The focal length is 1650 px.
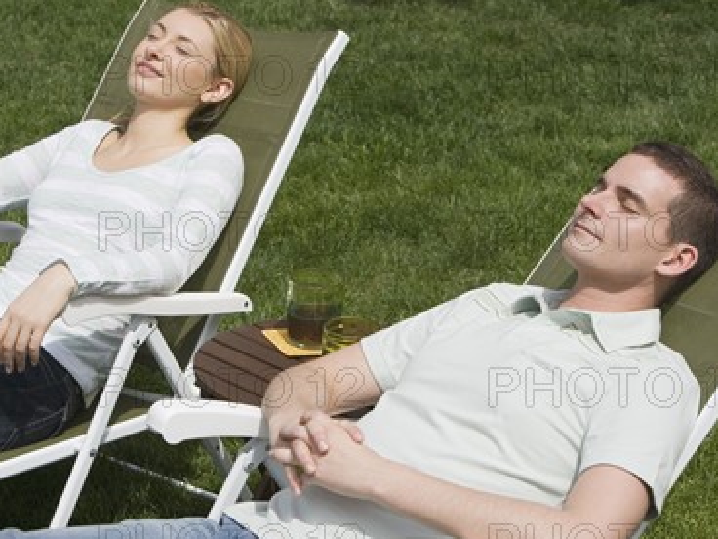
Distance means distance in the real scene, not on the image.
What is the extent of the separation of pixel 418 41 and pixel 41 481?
4.67 meters

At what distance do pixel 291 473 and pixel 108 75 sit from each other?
218 centimetres

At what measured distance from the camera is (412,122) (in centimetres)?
746

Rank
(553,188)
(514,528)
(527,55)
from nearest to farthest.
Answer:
(514,528), (553,188), (527,55)

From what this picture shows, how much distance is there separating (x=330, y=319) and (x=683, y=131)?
12.2ft

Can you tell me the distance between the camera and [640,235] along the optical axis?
10.4ft

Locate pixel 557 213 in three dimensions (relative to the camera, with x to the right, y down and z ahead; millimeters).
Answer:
(753, -212, 6329)

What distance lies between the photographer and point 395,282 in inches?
228

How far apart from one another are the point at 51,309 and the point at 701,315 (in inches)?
54.0

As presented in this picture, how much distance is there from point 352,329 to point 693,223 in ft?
3.66

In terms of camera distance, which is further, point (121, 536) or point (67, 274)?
point (67, 274)

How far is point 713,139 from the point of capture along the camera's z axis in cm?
735

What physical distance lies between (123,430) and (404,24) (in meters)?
5.60

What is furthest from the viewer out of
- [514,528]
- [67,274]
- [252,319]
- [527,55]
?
[527,55]

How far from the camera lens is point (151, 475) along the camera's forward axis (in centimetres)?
454

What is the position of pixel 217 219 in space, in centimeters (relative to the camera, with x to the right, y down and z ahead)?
(-34, -12, 399)

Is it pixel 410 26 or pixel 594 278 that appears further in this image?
pixel 410 26

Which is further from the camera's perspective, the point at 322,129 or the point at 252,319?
the point at 322,129

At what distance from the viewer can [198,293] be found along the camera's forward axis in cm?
389

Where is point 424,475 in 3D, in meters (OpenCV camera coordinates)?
(0.11, 0.36, 2.86)

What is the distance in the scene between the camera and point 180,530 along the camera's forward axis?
3.10 m

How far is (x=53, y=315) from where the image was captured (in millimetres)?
3545

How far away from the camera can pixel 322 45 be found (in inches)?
174
